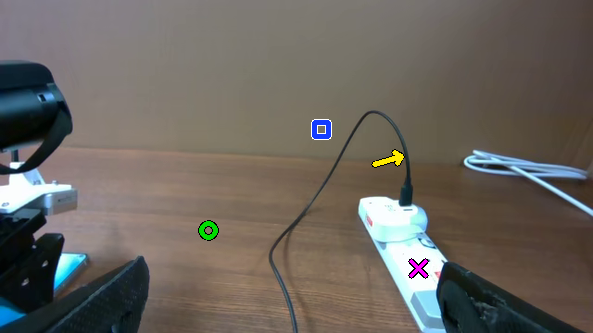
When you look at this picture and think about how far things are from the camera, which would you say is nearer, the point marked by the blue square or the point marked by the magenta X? The point marked by the magenta X
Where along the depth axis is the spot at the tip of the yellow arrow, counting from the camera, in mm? 635 mm
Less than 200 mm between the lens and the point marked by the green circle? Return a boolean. False
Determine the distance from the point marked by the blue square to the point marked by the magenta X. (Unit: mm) 360 mm
